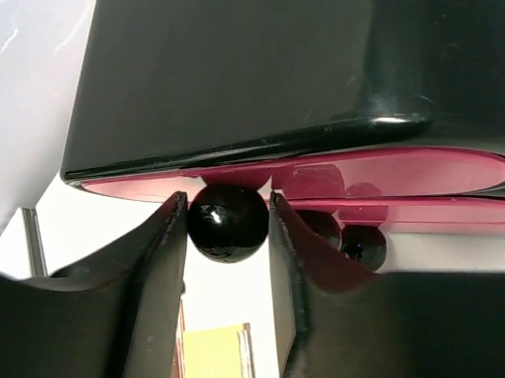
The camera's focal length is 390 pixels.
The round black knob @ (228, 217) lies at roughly 5.2 in from the camera.
